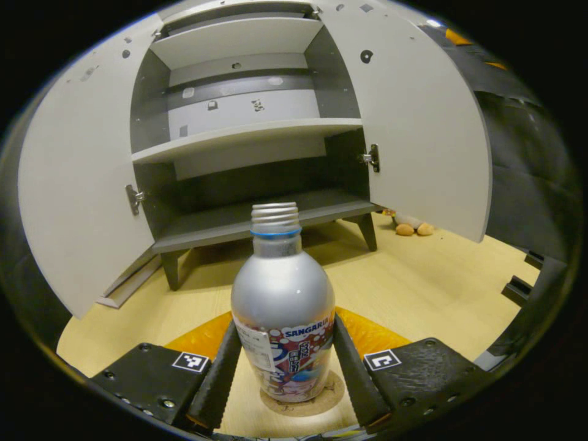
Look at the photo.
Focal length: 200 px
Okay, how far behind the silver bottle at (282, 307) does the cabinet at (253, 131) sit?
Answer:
20.5 centimetres.
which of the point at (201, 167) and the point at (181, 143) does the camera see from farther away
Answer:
The point at (201, 167).
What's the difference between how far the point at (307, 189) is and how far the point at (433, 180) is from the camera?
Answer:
33.9 centimetres.
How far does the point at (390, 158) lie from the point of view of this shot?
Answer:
28.4 centimetres.
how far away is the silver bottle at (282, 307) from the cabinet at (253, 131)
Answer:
30.0 centimetres.
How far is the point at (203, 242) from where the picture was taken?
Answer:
30.0 centimetres.
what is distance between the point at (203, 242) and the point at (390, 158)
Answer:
35.0 centimetres.
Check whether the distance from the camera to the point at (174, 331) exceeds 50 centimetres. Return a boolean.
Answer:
False
